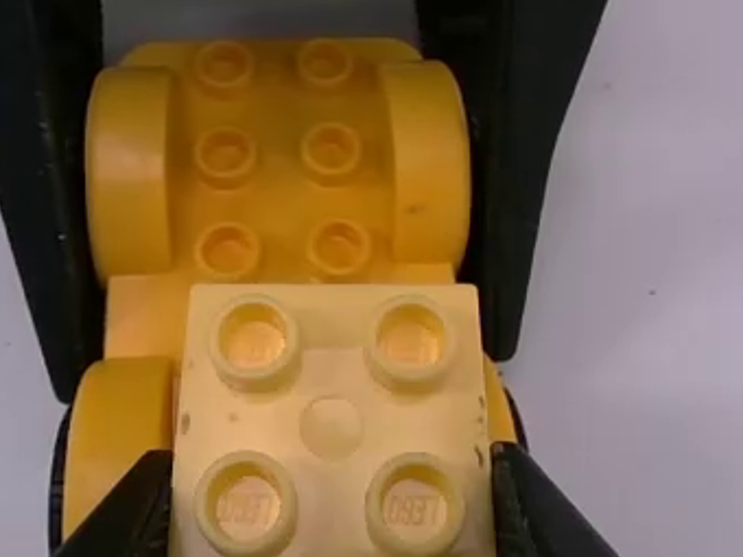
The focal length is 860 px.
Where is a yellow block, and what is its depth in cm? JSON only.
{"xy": [333, 544], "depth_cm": 8.4}
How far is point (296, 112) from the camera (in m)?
0.13
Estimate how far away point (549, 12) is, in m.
0.11
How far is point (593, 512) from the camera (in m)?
0.13
